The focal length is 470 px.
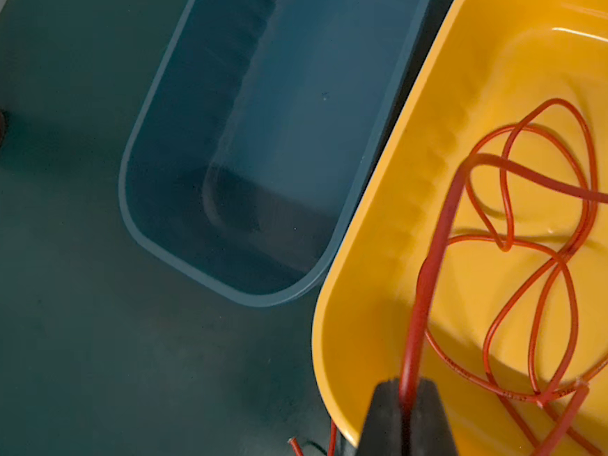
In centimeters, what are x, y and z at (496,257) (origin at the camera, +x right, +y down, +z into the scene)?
(11.1, 1.6, 26.0)

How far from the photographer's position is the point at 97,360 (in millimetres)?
405

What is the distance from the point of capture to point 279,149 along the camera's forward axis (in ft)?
1.131

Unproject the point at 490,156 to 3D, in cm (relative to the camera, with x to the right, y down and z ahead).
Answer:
(11.2, -3.9, 26.2)

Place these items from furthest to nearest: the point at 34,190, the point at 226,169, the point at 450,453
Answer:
the point at 34,190 > the point at 226,169 > the point at 450,453

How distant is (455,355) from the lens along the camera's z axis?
26.6 cm

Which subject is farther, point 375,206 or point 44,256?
point 44,256

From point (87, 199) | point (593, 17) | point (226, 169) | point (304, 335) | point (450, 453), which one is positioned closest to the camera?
point (450, 453)

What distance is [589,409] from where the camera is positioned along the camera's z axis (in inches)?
9.02

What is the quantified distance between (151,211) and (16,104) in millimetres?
287

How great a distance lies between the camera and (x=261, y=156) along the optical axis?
13.85 inches

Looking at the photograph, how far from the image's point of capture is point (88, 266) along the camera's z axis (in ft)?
1.400

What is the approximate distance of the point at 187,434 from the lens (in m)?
0.355

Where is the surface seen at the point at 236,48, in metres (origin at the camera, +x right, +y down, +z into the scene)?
(-0.047, -0.123, 0.342)

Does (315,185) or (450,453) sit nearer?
(450,453)

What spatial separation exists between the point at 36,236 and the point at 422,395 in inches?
17.66

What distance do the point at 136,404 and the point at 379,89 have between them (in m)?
0.268

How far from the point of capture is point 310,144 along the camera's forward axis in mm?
332

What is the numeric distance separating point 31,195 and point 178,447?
258 millimetres

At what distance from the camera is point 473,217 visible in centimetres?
26.8

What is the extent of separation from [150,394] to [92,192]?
0.166 m

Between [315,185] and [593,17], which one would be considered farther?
[315,185]
